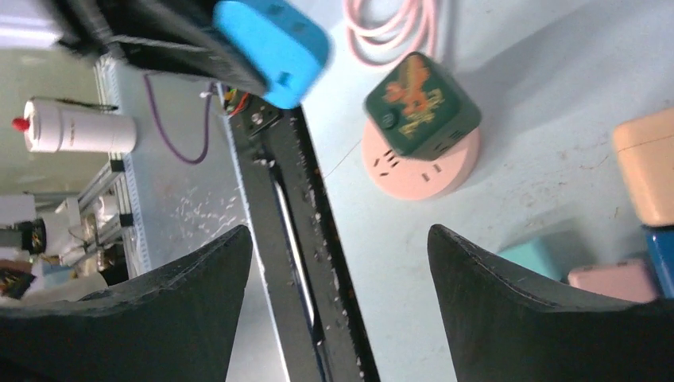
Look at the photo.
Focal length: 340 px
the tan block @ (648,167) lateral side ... Right.
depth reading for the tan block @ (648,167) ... 17.6 cm.
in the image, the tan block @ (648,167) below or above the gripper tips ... Above.
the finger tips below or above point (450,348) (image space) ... Above.
